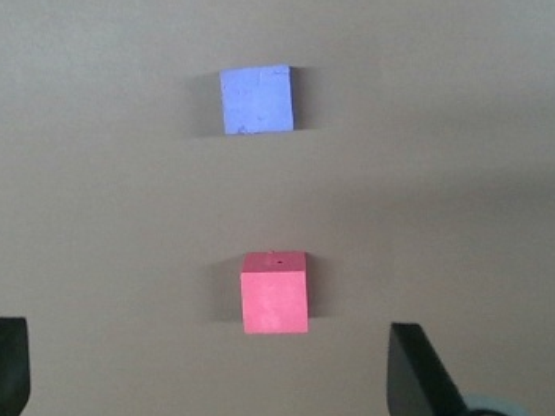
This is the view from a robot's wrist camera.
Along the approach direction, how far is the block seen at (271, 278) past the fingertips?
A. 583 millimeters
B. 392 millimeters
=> B. 392 millimeters
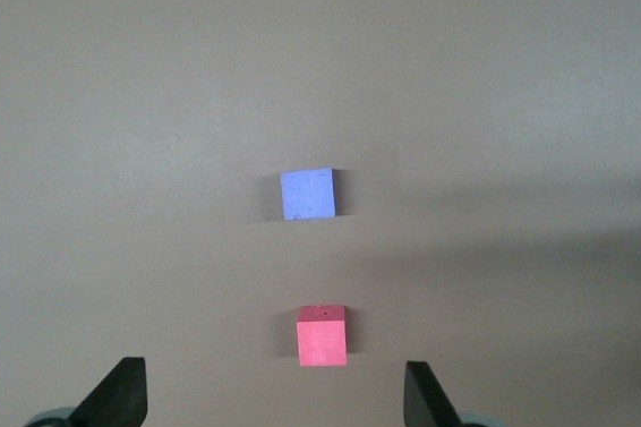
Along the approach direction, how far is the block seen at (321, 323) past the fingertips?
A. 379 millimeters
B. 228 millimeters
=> A. 379 millimeters
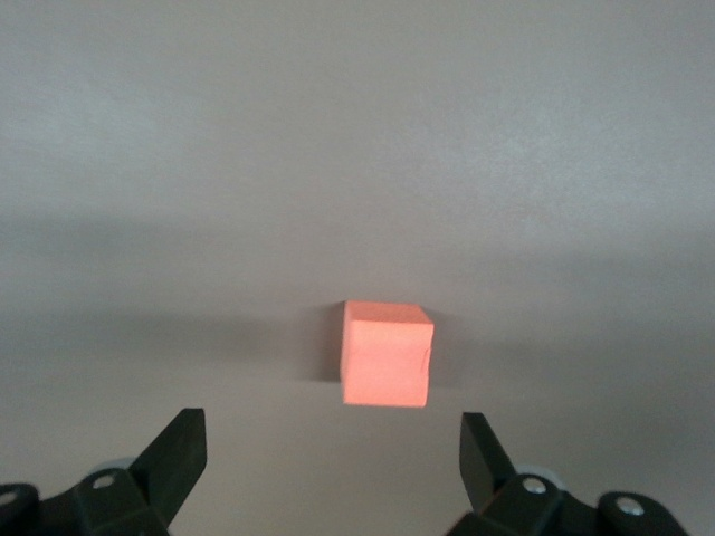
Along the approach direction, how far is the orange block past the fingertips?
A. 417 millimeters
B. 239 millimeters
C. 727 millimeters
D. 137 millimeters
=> D. 137 millimeters
